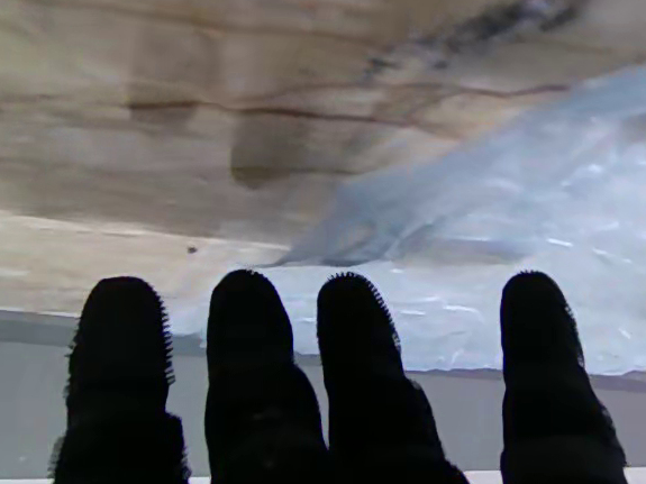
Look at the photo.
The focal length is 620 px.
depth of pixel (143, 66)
Roughly 3.6 in from the viewpoint.
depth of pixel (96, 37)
Roughly 3.4 in from the viewpoint.
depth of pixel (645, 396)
Roughly 22.5 in from the viewpoint.
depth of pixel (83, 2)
Roughly 3.1 in from the viewpoint.
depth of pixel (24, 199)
Roughly 6.4 in from the viewpoint.
